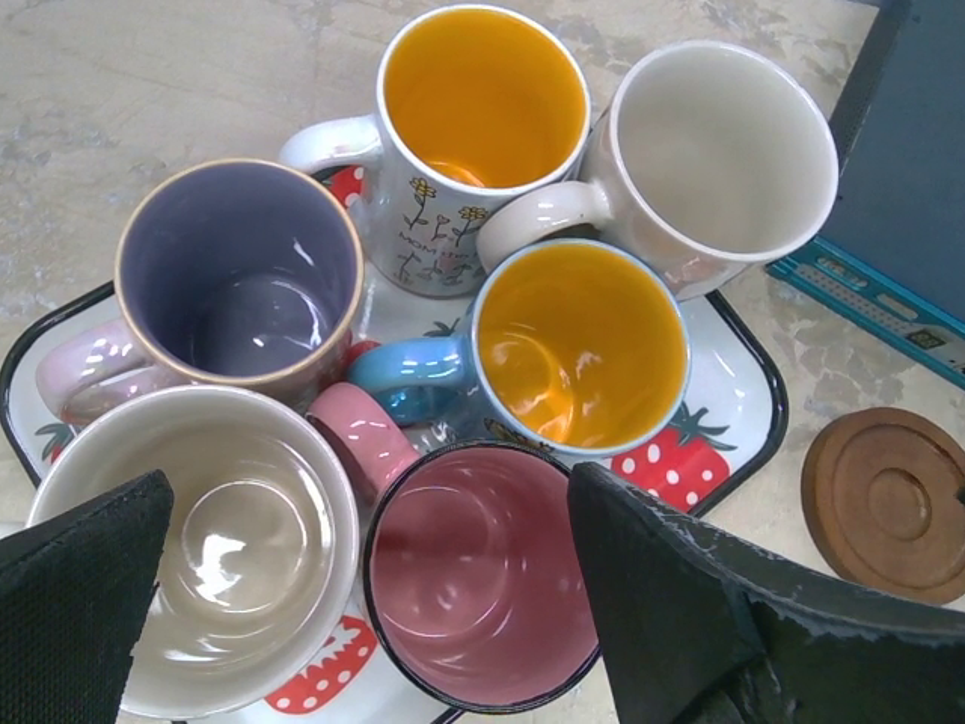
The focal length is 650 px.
Prompt: From the TCP, which is closer: the strawberry tray at x=719, y=438 or the pink cup at x=480, y=614?
Response: Should be the pink cup.

Prompt: How far are the tips of the gripper jaws from the coaster at x=902, y=539 (m)?
Response: Around 0.359 m to the coaster at x=902, y=539.

Prompt: can u tell if the purple-lined cup at x=240, y=249 is left or right of gripper
Response: From what I can see, left.

